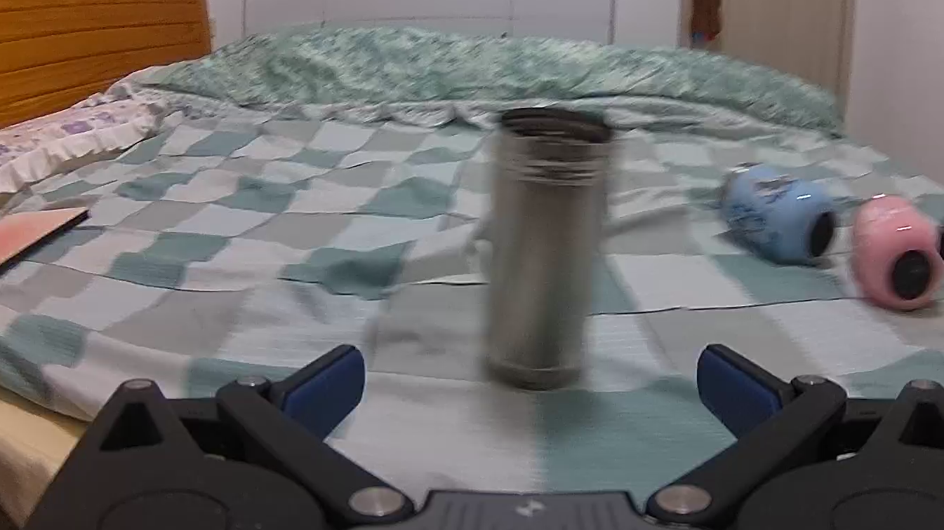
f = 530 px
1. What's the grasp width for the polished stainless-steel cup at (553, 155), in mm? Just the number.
55
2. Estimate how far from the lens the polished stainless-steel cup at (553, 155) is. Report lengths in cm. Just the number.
23.5
